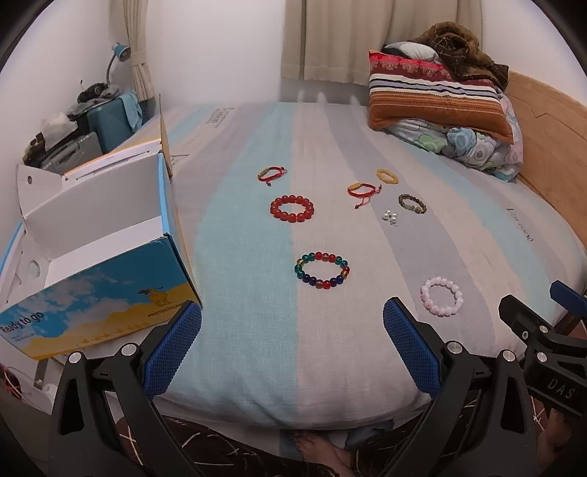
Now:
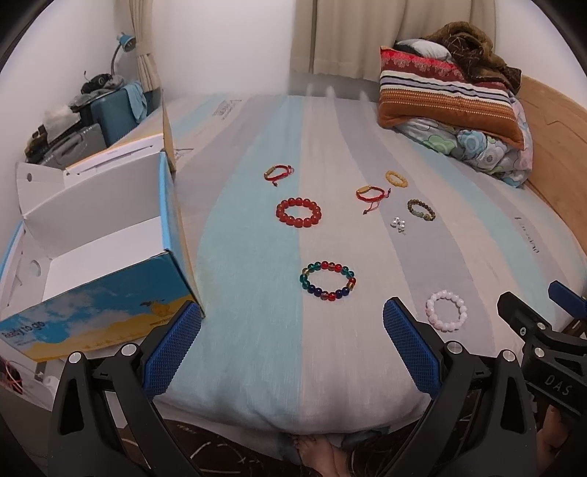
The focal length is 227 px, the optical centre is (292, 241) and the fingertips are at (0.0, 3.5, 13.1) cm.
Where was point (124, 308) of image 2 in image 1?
[123, 296]
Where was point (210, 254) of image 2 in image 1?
[205, 249]
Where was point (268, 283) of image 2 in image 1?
[262, 275]
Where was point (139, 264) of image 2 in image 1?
[138, 248]
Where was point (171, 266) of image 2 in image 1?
[170, 251]
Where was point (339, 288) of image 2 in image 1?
[333, 276]
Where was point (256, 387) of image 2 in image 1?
[252, 377]
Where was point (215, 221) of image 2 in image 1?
[210, 219]
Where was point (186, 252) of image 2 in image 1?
[183, 247]
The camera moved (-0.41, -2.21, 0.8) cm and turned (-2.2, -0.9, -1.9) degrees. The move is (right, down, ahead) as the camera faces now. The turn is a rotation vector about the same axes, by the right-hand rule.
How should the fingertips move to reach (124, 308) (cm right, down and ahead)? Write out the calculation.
Same point in image 1: (123, 296)
Lens distortion: too large to triangulate
Estimated depth ≈ 16.8 cm
Right of the camera ≈ -16.2 cm
Down from the camera ≈ 6.5 cm
From the fingertips = (right, down, depth) - fingertips = (-16.2, 6.5, 16.8) - (0.0, 3.5, 13.1) = (-16.2, 3.0, 3.7) cm
Would the fingertips close on that exact spot? no
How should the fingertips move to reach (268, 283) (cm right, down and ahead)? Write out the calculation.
Same point in image 1: (262, 275)
Lens distortion: small
Corrected for the turn = (262, 275) rotated by (2.2, 0.9, 1.9) degrees = (265, 265)
Disparity in y = 265 - 283 = -18 px
Pixels from centre = 265 - 241 = 24 px
Depth = (focal length · move down - pixels from centre · move ahead) / disparity = (227 · (-2.21) - 24 · 0.8) / (-18) = (-501.67 - 19.2) / (-18) = -520.87 / (-18) = 28.9 cm
Right of the camera ≈ -3.1 cm
Down from the camera ≈ 5.5 cm
From the fingertips = (right, down, depth) - fingertips = (-3.1, 5.5, 28.9) - (0.0, 3.5, 13.1) = (-3.1, 2.0, 15.8) cm
Would the fingertips close on that exact spot? no
